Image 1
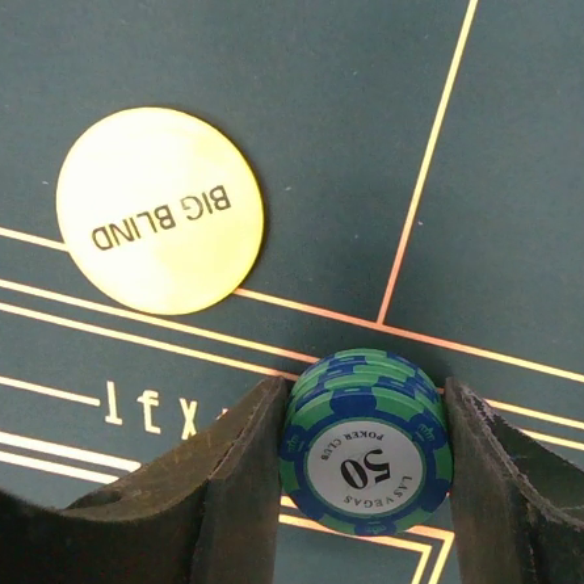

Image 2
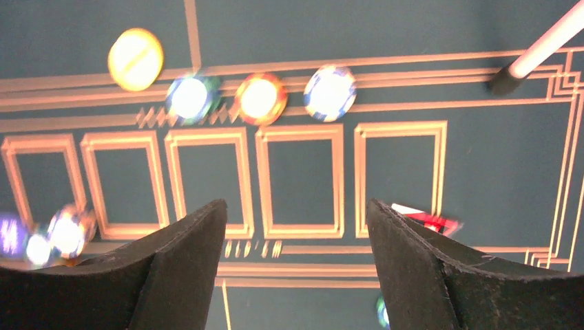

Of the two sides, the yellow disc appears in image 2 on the left.
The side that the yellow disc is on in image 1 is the left.
